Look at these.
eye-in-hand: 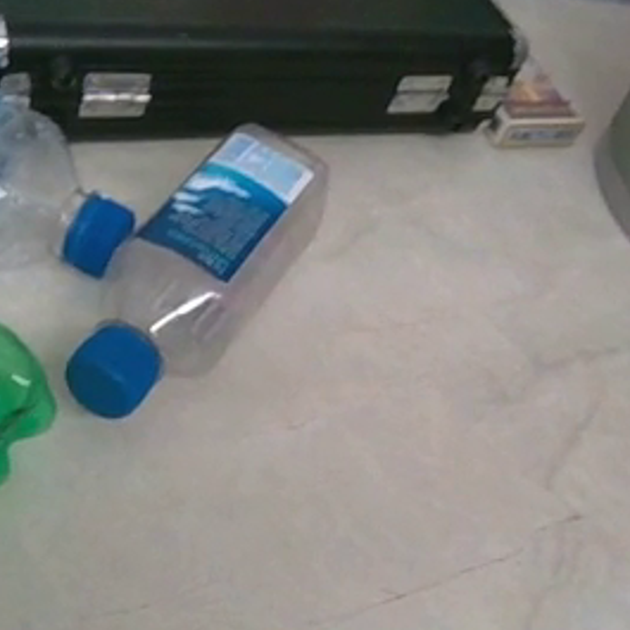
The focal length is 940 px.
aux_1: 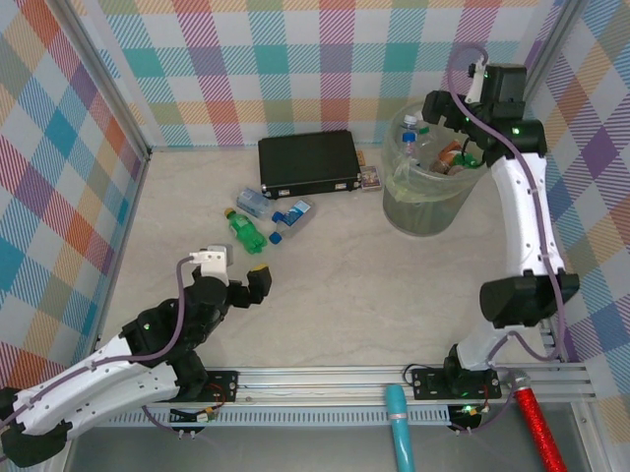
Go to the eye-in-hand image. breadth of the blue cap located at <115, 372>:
0.034 m
